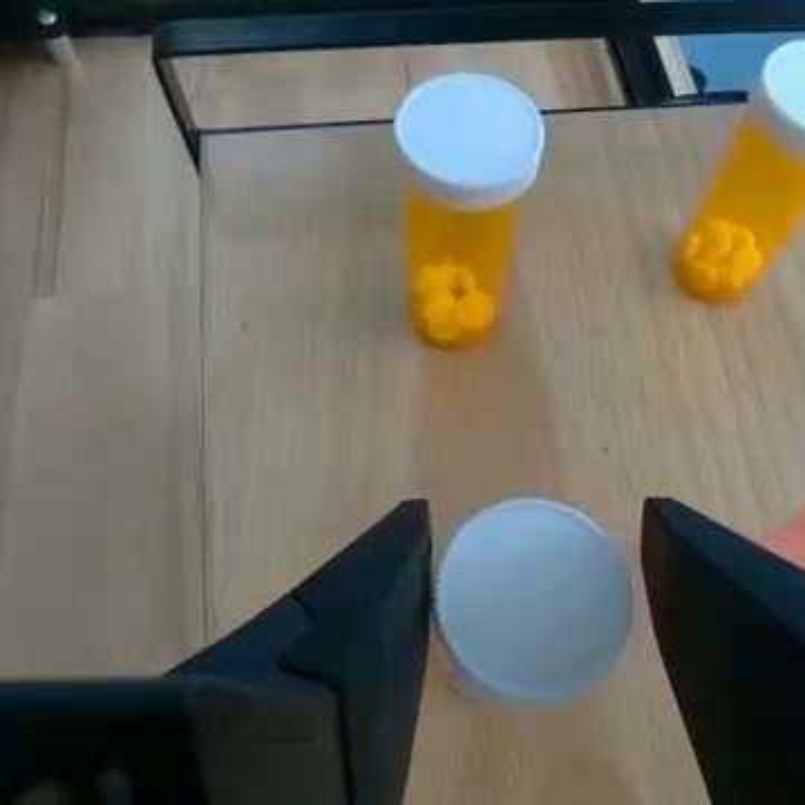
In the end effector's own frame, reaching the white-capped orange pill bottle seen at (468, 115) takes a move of 0 inches left, 2 inches up and 2 inches forward.
